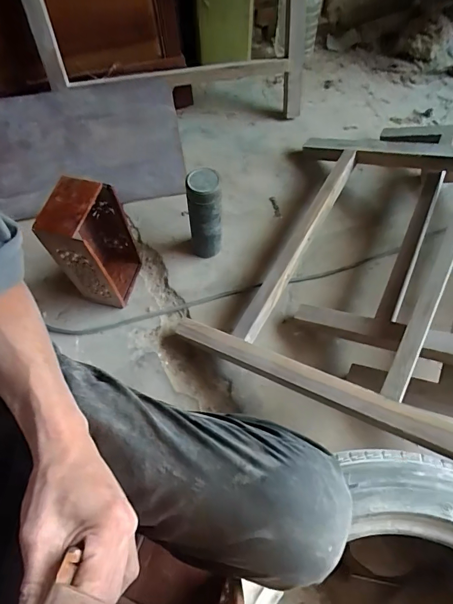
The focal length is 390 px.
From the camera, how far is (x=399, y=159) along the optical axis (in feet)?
3.074

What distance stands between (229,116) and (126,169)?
391 mm

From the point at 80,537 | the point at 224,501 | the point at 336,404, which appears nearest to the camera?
the point at 80,537

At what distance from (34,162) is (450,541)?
113.6 cm

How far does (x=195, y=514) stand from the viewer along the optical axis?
0.307 meters

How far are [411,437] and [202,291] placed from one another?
0.500 m

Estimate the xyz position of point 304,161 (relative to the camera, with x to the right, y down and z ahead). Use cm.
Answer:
(20.9, -37.6, 103.4)

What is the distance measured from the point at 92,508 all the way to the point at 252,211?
81.4 cm

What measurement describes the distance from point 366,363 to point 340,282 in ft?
0.667

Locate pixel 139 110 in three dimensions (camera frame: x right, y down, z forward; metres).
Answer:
(-0.219, -0.482, 0.976)

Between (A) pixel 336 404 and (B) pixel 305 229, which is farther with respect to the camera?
(B) pixel 305 229

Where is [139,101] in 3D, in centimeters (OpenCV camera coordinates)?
(-22.0, -50.6, 98.0)

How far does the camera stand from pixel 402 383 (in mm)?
612

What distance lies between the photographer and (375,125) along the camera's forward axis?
119.8cm

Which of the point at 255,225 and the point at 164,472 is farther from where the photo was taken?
the point at 255,225

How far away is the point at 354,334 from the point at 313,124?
650mm

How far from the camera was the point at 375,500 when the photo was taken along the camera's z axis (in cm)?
50.6

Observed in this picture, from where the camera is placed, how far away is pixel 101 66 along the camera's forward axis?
1.026m

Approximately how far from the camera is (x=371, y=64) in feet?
4.520

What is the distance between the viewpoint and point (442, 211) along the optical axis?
3.316ft

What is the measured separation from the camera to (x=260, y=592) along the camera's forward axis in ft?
1.528

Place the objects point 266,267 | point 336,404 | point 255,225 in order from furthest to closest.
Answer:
point 255,225
point 266,267
point 336,404

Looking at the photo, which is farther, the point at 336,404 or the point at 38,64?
the point at 38,64
